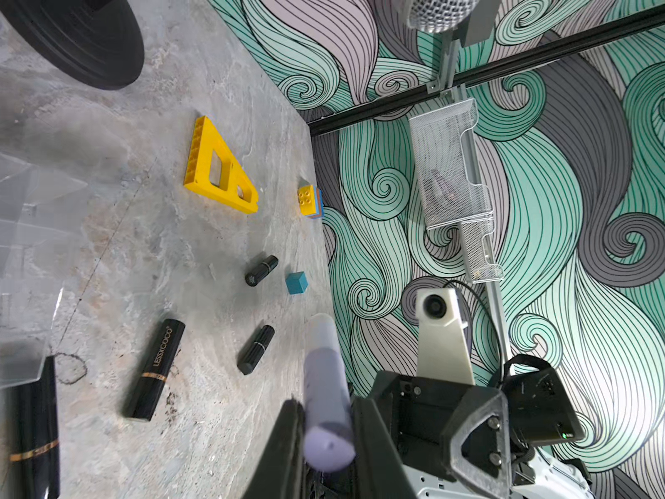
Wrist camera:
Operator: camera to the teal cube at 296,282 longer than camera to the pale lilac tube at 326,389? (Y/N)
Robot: Y
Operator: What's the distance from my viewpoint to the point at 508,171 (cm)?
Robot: 73cm
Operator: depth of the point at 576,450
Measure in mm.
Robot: 677mm
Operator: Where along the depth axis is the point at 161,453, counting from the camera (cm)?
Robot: 24cm
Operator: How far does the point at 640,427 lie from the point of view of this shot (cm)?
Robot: 65cm
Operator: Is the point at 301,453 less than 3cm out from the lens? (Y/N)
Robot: N
